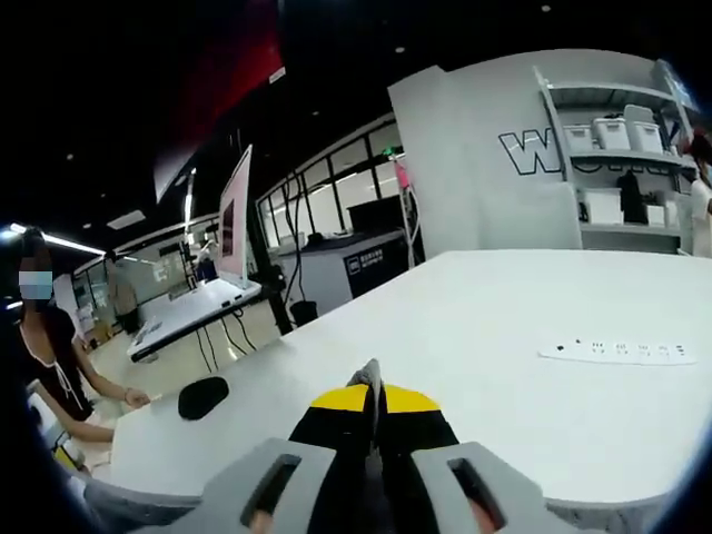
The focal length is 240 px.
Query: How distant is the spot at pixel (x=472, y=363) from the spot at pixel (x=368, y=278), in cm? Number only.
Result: 193
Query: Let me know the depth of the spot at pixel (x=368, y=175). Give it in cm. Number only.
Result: 351
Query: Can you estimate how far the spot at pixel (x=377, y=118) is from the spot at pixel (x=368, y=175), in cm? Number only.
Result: 95
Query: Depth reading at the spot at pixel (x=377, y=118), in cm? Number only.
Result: 294
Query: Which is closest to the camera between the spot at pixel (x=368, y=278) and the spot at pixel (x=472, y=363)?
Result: spot at pixel (x=472, y=363)
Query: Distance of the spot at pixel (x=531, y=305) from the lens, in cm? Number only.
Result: 35
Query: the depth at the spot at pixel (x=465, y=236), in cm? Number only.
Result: 232
